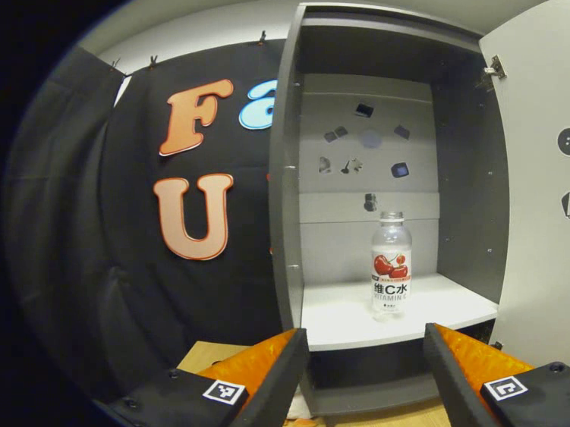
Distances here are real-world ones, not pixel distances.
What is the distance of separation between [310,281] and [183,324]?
2.284 ft

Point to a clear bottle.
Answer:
(391,263)

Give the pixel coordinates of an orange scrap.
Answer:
[303,423]

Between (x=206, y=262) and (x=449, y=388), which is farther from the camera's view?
(x=206, y=262)

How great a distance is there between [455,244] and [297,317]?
42.6 centimetres

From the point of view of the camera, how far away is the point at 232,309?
853 millimetres

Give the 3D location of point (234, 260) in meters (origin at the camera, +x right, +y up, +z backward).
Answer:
(-0.185, -0.183, -0.841)

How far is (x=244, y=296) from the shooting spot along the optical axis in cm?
84.2

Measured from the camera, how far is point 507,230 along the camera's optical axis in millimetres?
284

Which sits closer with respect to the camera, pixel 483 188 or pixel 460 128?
pixel 483 188

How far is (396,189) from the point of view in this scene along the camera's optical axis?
1.912 ft

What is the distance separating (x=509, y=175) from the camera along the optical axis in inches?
10.60

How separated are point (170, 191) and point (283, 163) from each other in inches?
28.84

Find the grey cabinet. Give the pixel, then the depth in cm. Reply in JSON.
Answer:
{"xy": [284, 172], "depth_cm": 30.7}

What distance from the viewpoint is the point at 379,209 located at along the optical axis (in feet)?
1.915

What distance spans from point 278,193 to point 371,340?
0.911 ft

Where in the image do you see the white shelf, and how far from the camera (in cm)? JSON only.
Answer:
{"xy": [348, 316], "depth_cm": 39.8}

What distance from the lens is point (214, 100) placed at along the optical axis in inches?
34.24

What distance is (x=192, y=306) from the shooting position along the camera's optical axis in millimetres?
886

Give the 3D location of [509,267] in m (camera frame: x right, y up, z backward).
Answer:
(0.363, -0.105, -0.264)

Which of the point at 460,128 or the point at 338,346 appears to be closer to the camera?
the point at 338,346
